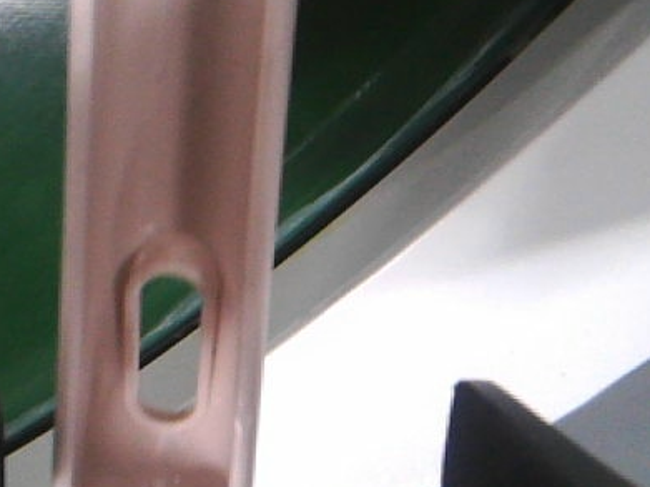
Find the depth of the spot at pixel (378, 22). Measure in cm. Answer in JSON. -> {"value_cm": 18.6}
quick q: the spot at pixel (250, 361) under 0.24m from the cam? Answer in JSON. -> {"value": true}
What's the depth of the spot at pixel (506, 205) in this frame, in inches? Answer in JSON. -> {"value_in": 6.4}
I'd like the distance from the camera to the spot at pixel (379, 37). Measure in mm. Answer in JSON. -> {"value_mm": 188}
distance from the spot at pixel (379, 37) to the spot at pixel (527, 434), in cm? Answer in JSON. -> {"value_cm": 11.0}
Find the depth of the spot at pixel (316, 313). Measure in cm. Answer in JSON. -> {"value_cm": 17.8}
